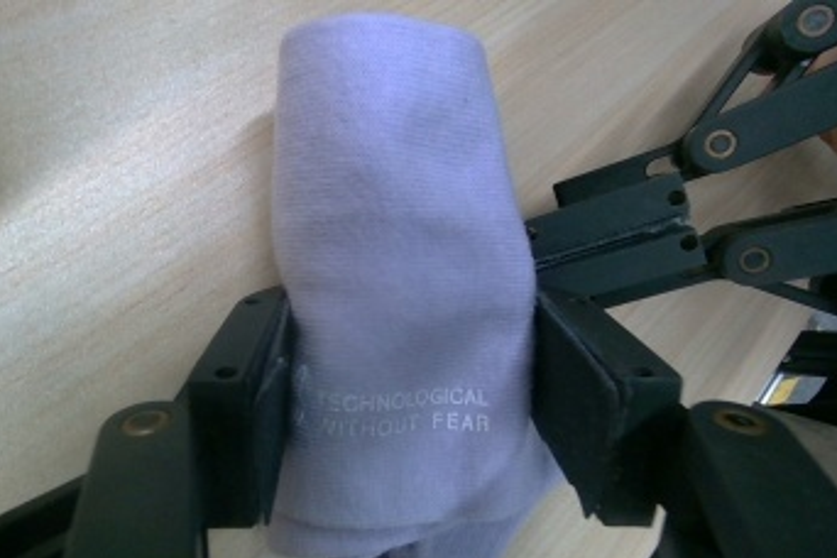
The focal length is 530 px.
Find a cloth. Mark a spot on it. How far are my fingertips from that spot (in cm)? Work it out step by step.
Where the fingertips would meet: at (405, 329), depth ≈ 11.4 cm
Cloth: at (392, 221), depth ≈ 7.6 cm
Forward = object depth - fingertip depth = 7.6 - 11.4 = -3.8 cm
Right of the fingertips ≈ -0.5 cm
Down from the fingertips ≈ -1.8 cm
Straight-line distance = sqrt(forward^2 + right^2 + down^2) = sqrt((-3.8)^2 + (-0.5)^2 + (-1.8)^2) = 4.2 cm
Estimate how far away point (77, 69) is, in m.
0.10
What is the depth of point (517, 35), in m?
0.14
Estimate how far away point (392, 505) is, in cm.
8.0
